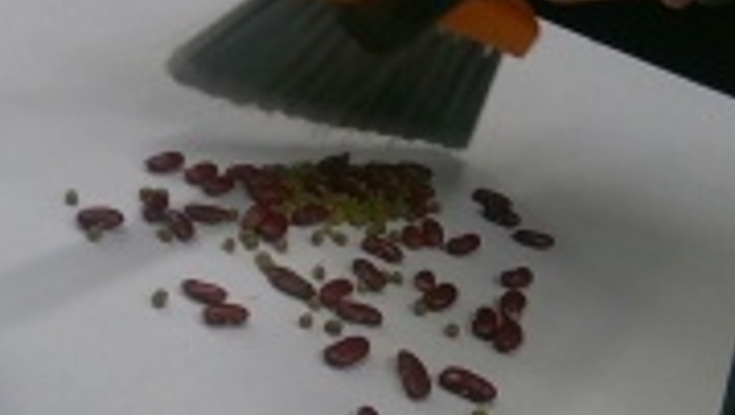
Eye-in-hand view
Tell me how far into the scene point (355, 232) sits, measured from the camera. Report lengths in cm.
Point (355, 232) sits about 34 cm away.
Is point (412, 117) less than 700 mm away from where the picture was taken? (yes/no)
yes
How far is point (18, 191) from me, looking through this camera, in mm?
Close to 293 mm.
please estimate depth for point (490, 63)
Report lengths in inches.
Around 15 in.
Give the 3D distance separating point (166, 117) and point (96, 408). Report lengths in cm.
Roughly 18 cm.
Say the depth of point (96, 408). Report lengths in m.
0.22 m from the camera.
